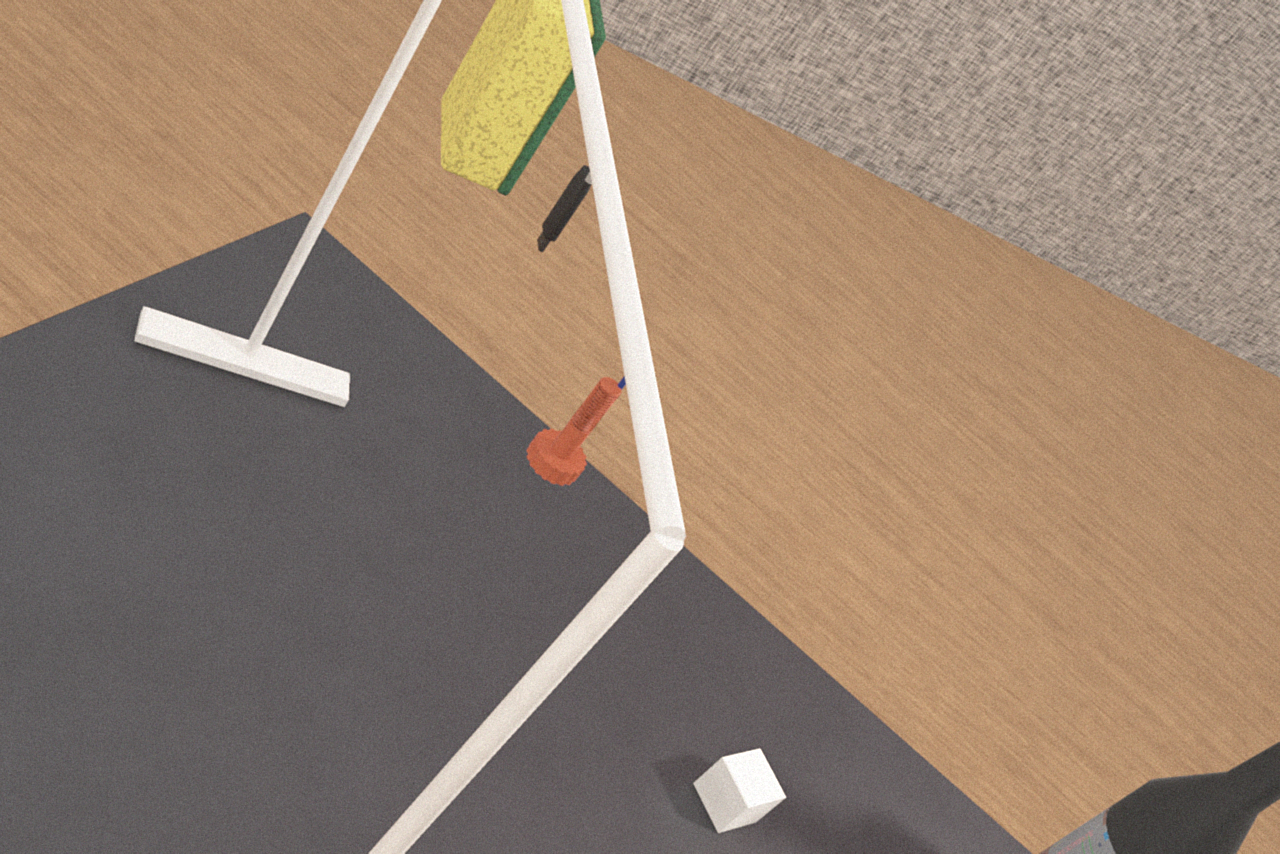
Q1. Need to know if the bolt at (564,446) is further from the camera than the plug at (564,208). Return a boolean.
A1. False

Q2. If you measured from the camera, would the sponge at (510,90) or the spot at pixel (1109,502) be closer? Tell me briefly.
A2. The sponge at (510,90) is nearer the lens.

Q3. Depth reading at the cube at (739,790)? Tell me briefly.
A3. It's about 36.1in away.

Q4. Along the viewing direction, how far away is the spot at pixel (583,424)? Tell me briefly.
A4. That's 16.4in.

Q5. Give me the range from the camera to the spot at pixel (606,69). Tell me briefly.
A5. That's 130.4in.

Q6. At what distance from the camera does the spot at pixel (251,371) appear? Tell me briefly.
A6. Estimated at 38.5in.

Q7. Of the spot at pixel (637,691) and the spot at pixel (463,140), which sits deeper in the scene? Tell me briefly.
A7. The spot at pixel (637,691) is more distant.

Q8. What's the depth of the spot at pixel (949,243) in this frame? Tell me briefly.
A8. Maybe 149.1in.

